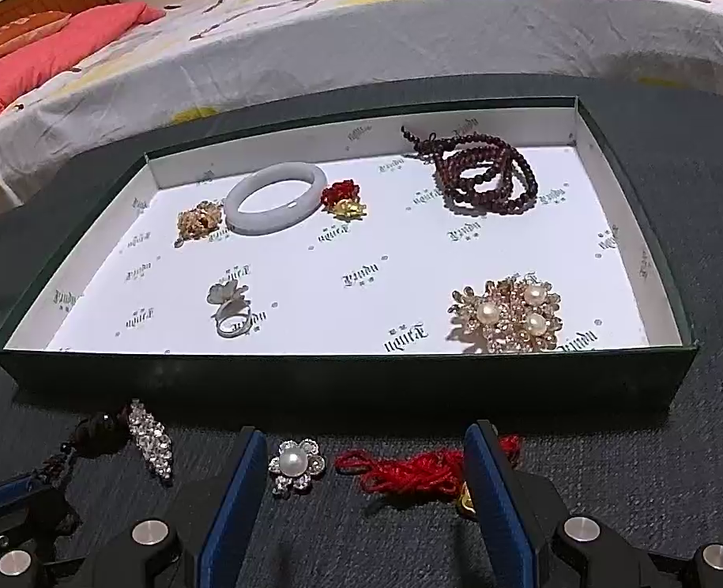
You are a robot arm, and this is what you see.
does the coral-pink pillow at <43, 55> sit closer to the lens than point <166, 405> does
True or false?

False.

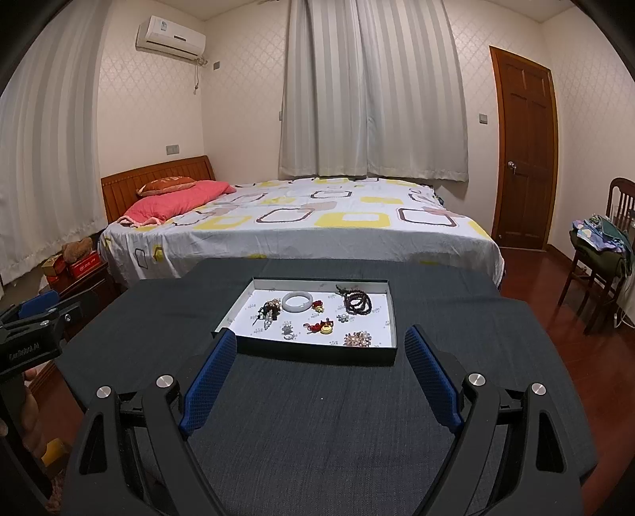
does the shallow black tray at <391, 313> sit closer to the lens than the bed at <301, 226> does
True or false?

True.

